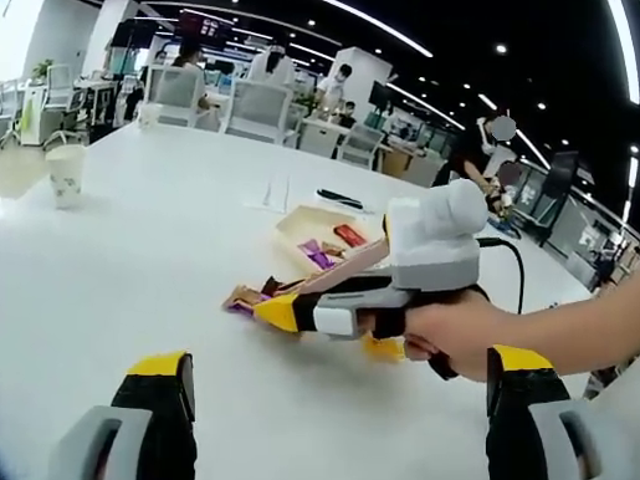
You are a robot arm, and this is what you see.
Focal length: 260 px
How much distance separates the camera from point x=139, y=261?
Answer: 0.258 m
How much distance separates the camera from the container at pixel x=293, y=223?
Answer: 0.435 m
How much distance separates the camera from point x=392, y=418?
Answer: 0.197 m
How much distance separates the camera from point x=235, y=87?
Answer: 1.533 m
